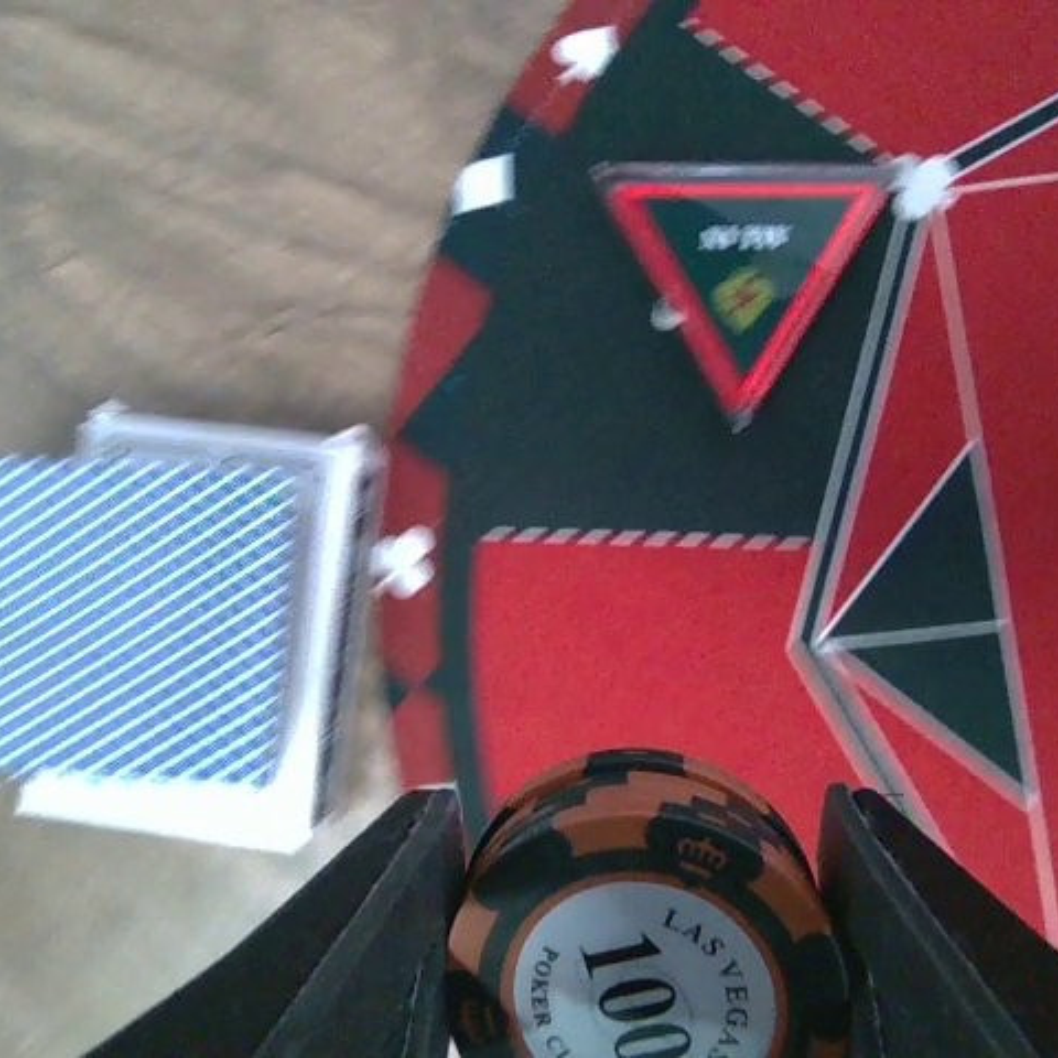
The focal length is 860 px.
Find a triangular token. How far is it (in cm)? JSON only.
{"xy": [746, 247], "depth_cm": 20.1}
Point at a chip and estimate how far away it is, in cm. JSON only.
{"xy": [638, 920], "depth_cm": 8.1}
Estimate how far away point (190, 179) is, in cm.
21.8
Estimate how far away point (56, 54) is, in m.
0.223
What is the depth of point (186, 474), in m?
0.170
